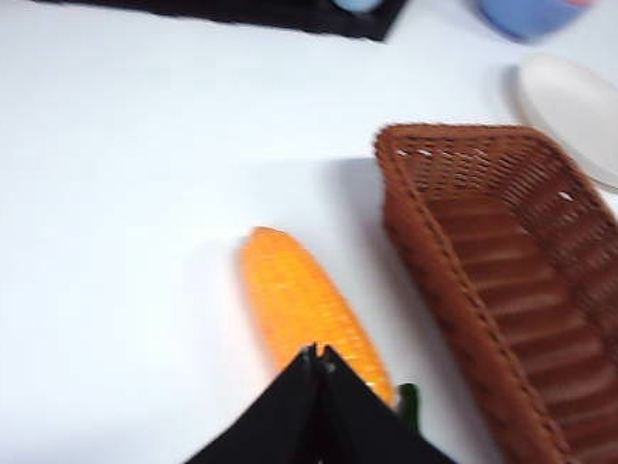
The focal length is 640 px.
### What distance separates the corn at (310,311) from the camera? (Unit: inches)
13.1

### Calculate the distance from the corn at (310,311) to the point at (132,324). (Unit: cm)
9.6

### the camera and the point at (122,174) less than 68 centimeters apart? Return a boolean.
true

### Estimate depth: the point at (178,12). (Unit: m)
0.528

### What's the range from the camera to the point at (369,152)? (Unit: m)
0.523

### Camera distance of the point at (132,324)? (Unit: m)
0.345

